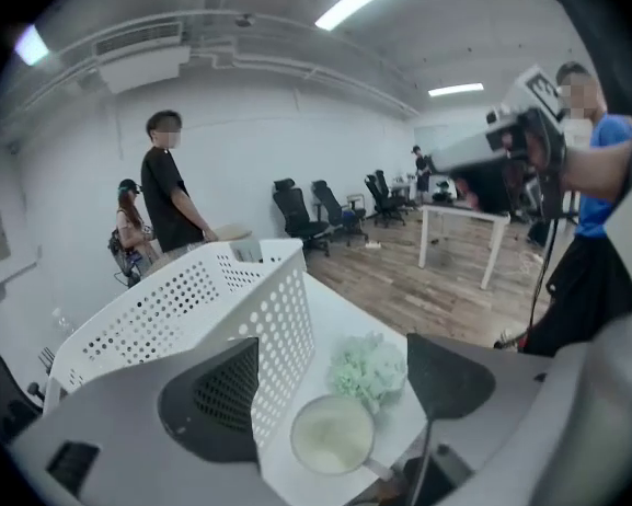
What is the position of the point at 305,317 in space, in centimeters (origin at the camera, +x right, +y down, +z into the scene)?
(-1.9, 10.4, 25.7)

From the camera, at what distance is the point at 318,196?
2.66m

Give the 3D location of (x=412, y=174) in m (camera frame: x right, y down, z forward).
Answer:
(2.768, -2.320, 4.122)

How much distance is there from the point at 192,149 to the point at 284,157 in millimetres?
1292

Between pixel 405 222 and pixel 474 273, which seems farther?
pixel 405 222

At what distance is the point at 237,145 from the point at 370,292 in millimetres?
2506

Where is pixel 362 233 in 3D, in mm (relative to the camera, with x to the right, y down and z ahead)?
(815, -346, 2861)

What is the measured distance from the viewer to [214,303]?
33.2 centimetres

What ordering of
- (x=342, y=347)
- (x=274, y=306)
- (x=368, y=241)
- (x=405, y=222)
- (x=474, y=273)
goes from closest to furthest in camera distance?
1. (x=274, y=306)
2. (x=342, y=347)
3. (x=474, y=273)
4. (x=368, y=241)
5. (x=405, y=222)

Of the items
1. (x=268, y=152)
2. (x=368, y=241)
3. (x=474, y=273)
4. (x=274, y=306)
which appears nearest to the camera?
(x=274, y=306)

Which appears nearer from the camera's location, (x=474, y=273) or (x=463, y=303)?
(x=463, y=303)

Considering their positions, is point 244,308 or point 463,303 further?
point 463,303

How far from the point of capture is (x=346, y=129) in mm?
2797

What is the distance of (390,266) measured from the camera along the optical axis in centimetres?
190.6

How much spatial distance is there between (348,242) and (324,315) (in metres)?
2.44

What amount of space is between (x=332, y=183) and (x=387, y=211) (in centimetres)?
132.8

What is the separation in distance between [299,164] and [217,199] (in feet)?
4.48

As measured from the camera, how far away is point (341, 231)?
10.812ft

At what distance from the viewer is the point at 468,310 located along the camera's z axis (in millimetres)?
1038

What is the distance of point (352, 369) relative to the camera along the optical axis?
21.1 centimetres

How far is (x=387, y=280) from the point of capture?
1682 millimetres

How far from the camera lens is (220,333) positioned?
11.6cm

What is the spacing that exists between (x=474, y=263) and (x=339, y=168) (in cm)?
272.9
